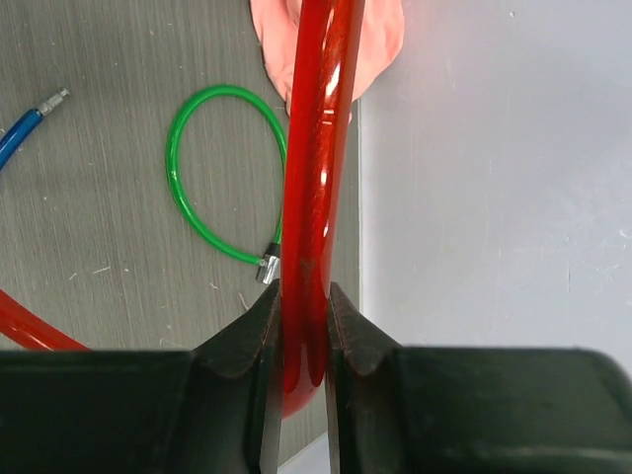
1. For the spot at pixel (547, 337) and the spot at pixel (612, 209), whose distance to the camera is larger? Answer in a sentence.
Checking the spot at pixel (547, 337) against the spot at pixel (612, 209), the farther from the camera turns out to be the spot at pixel (547, 337).
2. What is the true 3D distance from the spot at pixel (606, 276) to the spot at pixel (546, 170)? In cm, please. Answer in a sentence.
distance from the spot at pixel (606, 276) to the spot at pixel (546, 170) is roughly 15.6 cm
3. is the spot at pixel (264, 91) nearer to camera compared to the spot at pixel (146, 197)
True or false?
False.
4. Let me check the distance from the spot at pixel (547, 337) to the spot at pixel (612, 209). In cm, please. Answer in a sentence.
The actual distance between the spot at pixel (547, 337) and the spot at pixel (612, 209) is close to 19.5 cm.
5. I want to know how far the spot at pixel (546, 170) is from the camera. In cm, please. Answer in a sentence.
The photo places the spot at pixel (546, 170) at a depth of 51.5 cm.
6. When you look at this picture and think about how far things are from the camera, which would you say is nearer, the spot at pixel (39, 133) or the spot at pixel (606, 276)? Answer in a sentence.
Out of the spot at pixel (39, 133) and the spot at pixel (606, 276), closest to the camera is the spot at pixel (39, 133).
